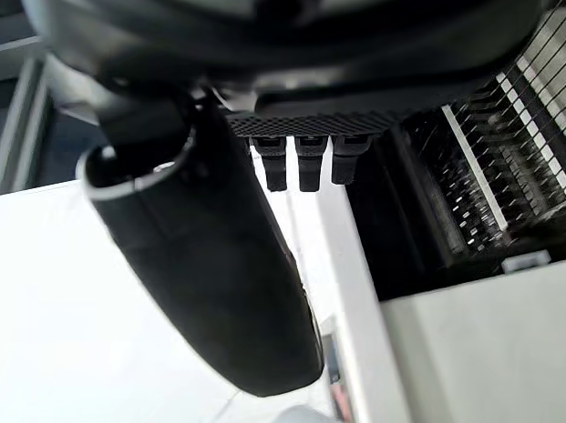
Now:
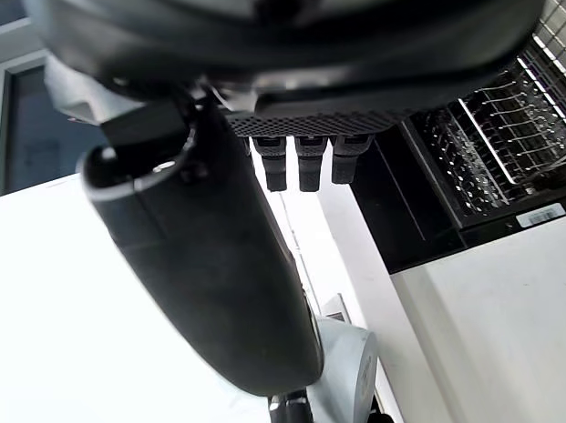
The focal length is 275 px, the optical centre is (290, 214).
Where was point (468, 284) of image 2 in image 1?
[452, 318]
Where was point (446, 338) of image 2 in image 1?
[426, 367]
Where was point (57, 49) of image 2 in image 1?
on the gripper
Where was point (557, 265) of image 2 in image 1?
[537, 309]
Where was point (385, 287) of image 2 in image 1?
[372, 312]
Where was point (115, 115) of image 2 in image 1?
on the gripper
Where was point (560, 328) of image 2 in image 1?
[535, 369]
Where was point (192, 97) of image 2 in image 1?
on the gripper
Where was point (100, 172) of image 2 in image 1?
on the gripper
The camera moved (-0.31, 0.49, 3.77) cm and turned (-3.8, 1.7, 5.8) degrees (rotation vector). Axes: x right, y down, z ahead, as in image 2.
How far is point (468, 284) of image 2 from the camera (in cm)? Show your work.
In image 1: (452, 318)
Lens distortion: small
Without the rotation = (452, 318) rotated by (3.8, -1.7, -5.8) degrees = (446, 280)
Shift in x = 446 - 468 = -22 px
Pixels from centre = 446 - 290 = 156 px
Depth = (focal length * move right - pixels from centre * move ahead) / shift = (275 * (-0.31) - 156 * 3.77) / (-22) = (-85.25 - 588.12) / (-22) = -673.37 / (-22) = 30.6 cm
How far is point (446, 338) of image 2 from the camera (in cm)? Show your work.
In image 1: (426, 367)
Lens distortion: small
Without the rotation = (426, 367) rotated by (3.8, -1.7, -5.8) degrees = (425, 329)
Shift in x = 425 - 446 = -21 px
Pixels from centre = 425 - 290 = 135 px
Depth = (focal length * move right - pixels from centre * move ahead) / shift = (275 * (-0.31) - 135 * 3.77) / (-21) = (-85.25 - 508.95) / (-21) = -594.2 / (-21) = 28.3 cm
